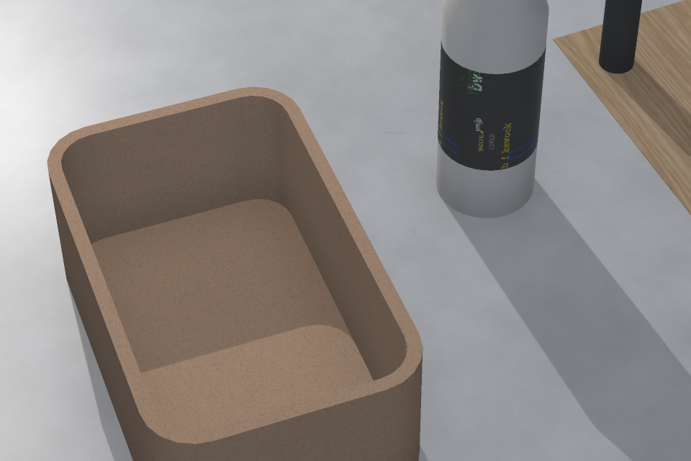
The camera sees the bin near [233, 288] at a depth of 110.0 cm.
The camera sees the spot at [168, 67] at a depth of 124.2 cm.
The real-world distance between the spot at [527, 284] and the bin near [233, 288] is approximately 17.1 cm.
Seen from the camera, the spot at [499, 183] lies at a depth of 112.2 cm.
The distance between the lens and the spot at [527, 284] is 110.4 cm.
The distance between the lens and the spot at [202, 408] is 103.8 cm.
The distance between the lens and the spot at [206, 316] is 108.5 cm.
